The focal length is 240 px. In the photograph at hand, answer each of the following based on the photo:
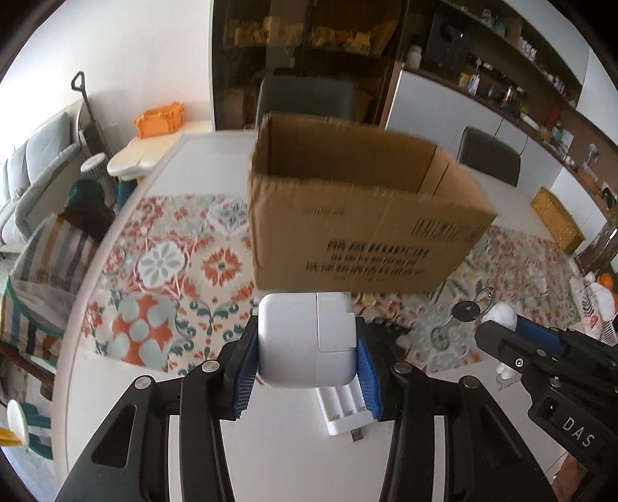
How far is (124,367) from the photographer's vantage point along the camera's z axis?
191 millimetres

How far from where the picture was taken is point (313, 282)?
0.26 metres

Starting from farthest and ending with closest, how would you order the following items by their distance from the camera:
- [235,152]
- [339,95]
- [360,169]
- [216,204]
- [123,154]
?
[123,154], [339,95], [235,152], [216,204], [360,169]

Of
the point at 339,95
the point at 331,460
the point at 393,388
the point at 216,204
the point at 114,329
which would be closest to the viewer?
the point at 393,388

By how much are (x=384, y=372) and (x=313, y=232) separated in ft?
0.46

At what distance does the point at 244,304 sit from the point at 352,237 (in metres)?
0.14

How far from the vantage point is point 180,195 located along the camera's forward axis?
372mm

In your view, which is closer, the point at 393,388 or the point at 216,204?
the point at 393,388

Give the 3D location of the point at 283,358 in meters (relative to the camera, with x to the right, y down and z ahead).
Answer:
(-0.010, 0.041, 0.096)

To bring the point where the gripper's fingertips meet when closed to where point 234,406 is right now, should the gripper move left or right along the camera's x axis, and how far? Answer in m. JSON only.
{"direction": "left", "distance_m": 0.022}

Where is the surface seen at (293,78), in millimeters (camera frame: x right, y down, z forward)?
(-48, -689, 695)

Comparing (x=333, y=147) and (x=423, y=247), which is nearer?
(x=423, y=247)

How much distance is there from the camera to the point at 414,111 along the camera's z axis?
2.821 ft

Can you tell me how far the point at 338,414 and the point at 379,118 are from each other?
1.23 metres

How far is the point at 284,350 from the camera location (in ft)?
0.32

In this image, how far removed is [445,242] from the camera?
204 millimetres

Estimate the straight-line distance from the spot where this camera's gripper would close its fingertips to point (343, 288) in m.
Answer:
0.15

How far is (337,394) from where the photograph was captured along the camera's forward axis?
0.670ft

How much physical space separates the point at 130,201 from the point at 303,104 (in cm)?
69.9

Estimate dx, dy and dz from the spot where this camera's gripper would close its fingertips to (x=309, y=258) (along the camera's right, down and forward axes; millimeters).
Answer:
(3, -38, 94)

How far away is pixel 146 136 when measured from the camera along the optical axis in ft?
3.54

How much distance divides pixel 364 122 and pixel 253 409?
1346 millimetres

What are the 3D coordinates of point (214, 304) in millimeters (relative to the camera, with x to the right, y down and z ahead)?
(-106, 49, 258)

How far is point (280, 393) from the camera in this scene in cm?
20.8

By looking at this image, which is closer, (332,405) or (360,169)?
(332,405)

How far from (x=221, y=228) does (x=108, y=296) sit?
0.653 ft

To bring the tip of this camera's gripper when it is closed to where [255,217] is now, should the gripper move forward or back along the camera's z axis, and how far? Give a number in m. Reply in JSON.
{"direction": "forward", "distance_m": 0.053}
